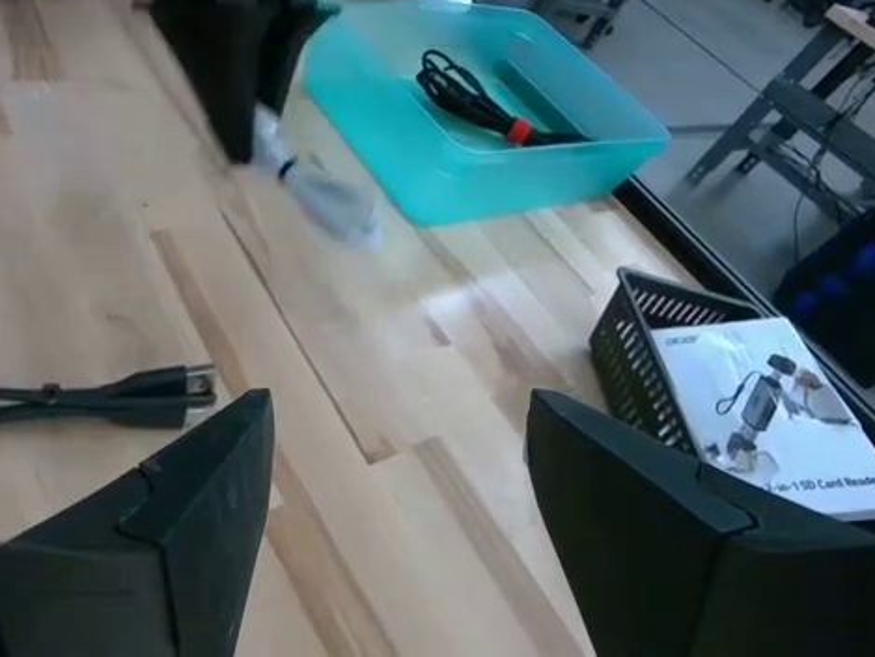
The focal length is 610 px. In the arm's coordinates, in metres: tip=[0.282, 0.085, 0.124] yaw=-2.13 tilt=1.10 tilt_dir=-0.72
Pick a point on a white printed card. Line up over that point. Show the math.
White printed card: at (778, 419)
Spot straight below the gripper: (261, 630)
Offset right in the picture ≈ 0.248 m
Offset up in the picture ≈ 0.108 m
Picture right, in the arm's axes = (cos(yaw), sin(yaw)) = (cos(-2.13), sin(-2.13)) = (-0.531, -0.848)
Picture up, in the arm's axes = (-sin(yaw), cos(yaw)) = (0.848, -0.531)
Move = offset right × picture right + offset up × picture up = 0.248 × (-0.531, -0.848) + 0.108 × (0.848, -0.531) = (-0.040, -0.268) m
Target = tip + move = (0.282, 0.085) + (-0.040, -0.268) = (0.242, -0.183) m
Distance to move = √((-0.040)² + (-0.268)²) = 0.271 m
Lined up before the move (within 0.02 m)? 0.271 ≥ 0.02, so no
